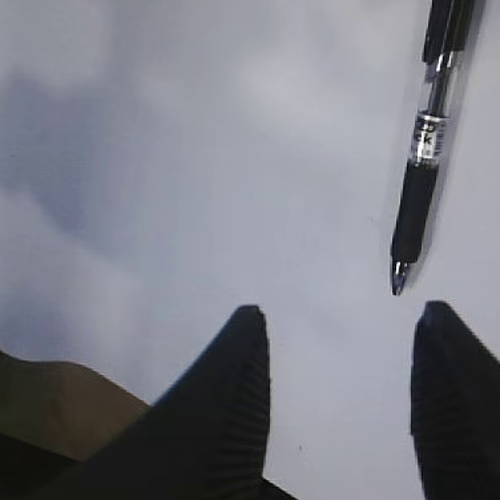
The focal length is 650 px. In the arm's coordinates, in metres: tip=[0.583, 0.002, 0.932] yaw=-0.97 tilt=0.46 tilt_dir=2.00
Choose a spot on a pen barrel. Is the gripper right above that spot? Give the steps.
Pen barrel: at (420, 177)
Spot straight below the gripper: (488, 142)
Offset right in the image ≈ -0.021 m
Offset up in the image ≈ -0.013 m
Image right, in the arm's axes = (cos(yaw), sin(yaw)) = (cos(-0.97), sin(-0.97)) = (0.565, -0.825)
Image up, in the arm's axes = (-sin(yaw), cos(yaw)) = (0.825, 0.565)
Move = offset right × image right + offset up × image up = -0.021 × (0.565, -0.825) + (-0.013) × (0.825, 0.565) = (-0.023, 0.010) m
New position = tip + move = (0.583, 0.002) + (-0.023, 0.010) = (0.560, 0.012) m
Distance to move = √((-0.023)² + 0.010²) = 0.025 m
Lined up (within 0.02 m)? 0.025 ≥ 0.02, so no
